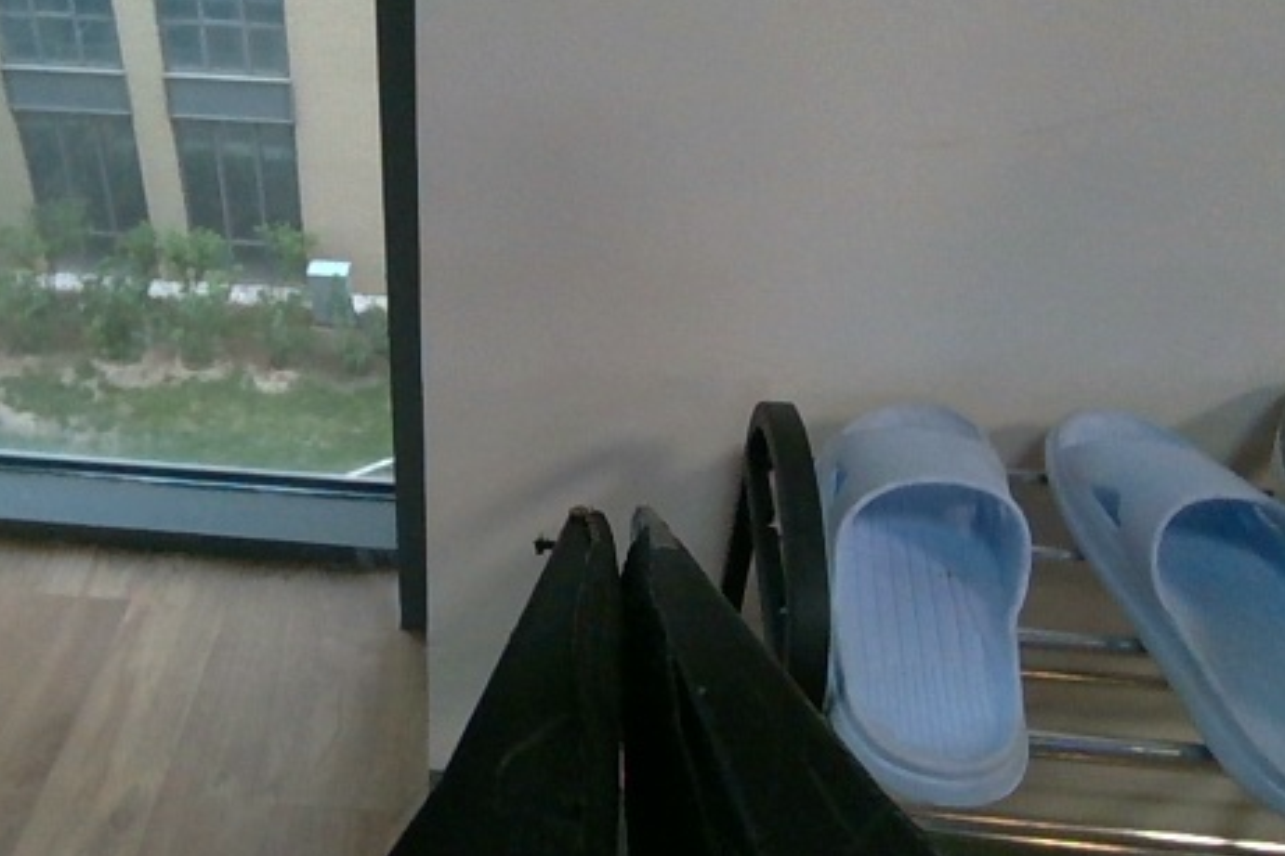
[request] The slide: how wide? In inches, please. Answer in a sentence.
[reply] I'd put it at 3.4 in.
